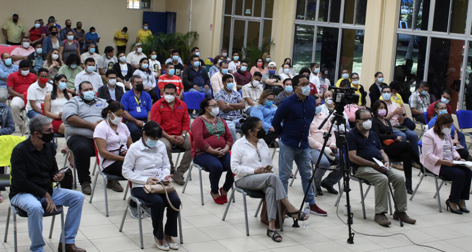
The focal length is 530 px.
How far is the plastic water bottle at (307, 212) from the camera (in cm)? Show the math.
Edges: (307, 202), (305, 228)
True span ≈ 29.3 cm
Apparent span = √((307 − 305)² + (228 − 202)²) = 26 px
Depth = focal length × true span ÷ apparent span = 530 × 29.3 ÷ 26 = 597.3 cm
